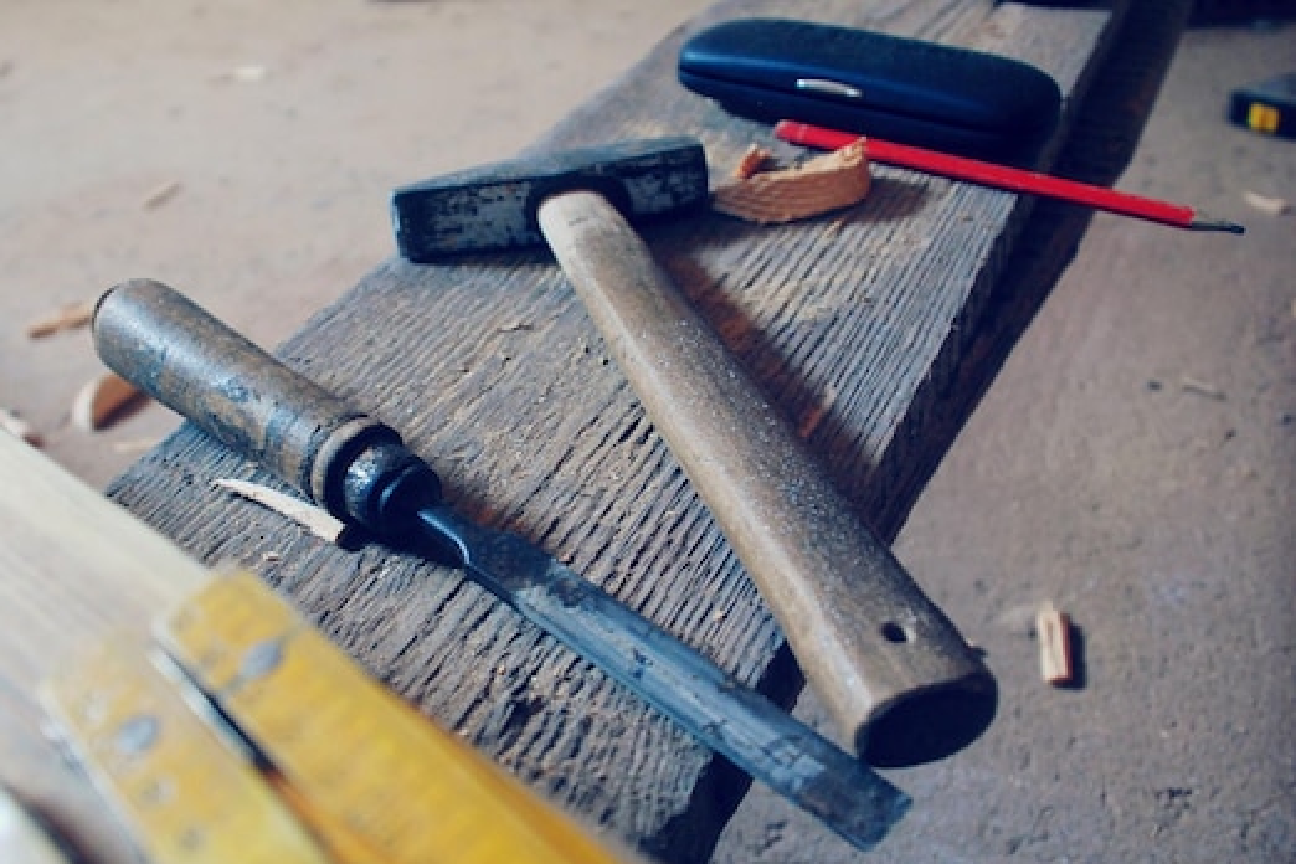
Ignore everything else; how wide is the chisel blade at <676, 681> (centimeters)? Digits only.
1.7
Before I go further, how long is the chisel blade at <676, 681> (centimeters)? Digits only.
14.4
Quick one: depth of the chisel at <487, 557> (centimeters)? Digits only.
37.4
